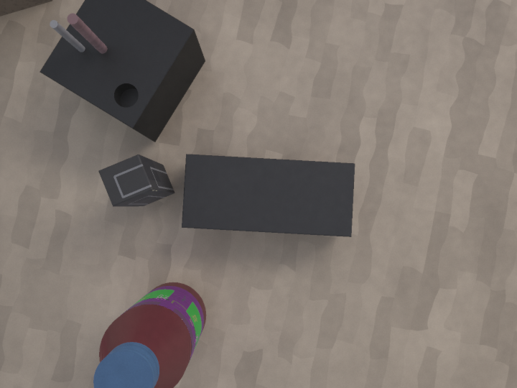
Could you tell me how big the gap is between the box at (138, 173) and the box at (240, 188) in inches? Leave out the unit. 0.5
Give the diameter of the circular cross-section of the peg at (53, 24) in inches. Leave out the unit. 0.2
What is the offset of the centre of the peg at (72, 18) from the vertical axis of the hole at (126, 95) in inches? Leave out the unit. 1.4
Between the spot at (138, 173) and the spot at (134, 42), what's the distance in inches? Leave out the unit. 3.5
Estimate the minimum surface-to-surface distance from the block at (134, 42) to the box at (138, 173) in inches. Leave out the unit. 0.8
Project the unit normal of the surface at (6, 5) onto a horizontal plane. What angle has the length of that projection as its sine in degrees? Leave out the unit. 90
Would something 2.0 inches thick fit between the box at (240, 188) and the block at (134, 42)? no
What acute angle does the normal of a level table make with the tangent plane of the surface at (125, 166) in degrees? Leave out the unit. 90
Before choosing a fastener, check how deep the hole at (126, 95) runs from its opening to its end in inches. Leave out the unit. 0.5
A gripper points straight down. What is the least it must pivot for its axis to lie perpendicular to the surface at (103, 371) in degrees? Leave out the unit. 0
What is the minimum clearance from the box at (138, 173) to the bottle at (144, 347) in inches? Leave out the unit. 2.5
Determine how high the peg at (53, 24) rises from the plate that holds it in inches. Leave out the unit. 1.4
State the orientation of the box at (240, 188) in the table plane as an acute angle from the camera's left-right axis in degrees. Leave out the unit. 3
